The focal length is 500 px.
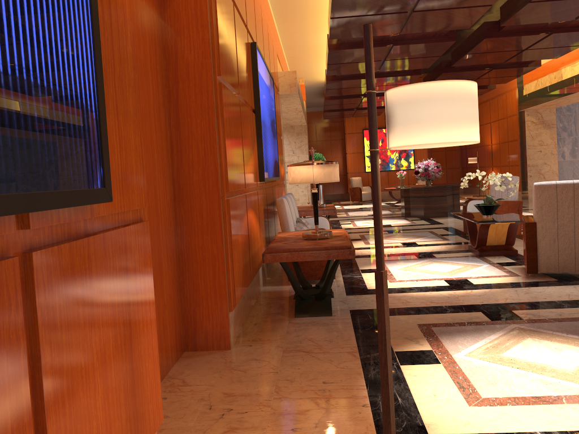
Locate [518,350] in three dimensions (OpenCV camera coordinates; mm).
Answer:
(1431, 956, 3128)

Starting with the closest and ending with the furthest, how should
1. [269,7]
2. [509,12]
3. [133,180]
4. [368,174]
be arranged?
1. [133,180]
2. [509,12]
3. [269,7]
4. [368,174]

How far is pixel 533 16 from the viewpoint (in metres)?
7.29

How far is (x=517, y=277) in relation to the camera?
509 centimetres

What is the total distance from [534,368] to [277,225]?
4595 mm

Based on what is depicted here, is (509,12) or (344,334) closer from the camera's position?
(344,334)

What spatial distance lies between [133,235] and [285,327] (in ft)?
7.98

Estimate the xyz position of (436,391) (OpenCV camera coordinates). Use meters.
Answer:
(0.77, 1.02, 2.62)

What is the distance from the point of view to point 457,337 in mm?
3434

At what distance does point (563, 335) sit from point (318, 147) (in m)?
19.4

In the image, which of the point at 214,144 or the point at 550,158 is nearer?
the point at 214,144

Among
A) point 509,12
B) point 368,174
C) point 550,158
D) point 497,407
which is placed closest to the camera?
point 497,407

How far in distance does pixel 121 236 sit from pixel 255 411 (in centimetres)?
139

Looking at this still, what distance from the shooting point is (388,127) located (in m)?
1.67

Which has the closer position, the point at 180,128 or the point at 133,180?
the point at 133,180

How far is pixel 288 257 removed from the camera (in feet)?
12.8

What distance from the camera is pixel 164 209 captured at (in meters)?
3.22

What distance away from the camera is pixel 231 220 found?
352 cm

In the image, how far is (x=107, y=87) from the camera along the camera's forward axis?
1.54 meters

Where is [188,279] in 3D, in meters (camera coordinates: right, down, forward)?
(-0.70, 0.57, 3.45)

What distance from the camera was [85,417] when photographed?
1287mm

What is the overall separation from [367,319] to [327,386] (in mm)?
1286

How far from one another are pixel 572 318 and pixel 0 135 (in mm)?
3932
